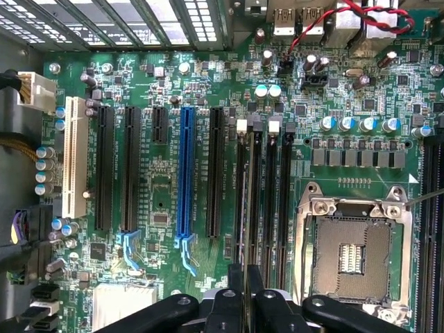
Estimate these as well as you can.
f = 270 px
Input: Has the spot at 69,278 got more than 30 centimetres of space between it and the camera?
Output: No
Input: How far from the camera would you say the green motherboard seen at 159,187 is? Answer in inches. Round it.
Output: 8 inches
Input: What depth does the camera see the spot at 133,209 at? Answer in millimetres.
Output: 198 millimetres
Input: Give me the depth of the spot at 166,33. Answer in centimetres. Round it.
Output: 18 centimetres
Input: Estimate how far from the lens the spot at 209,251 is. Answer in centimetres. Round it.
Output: 20 centimetres
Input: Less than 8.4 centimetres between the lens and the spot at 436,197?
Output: No
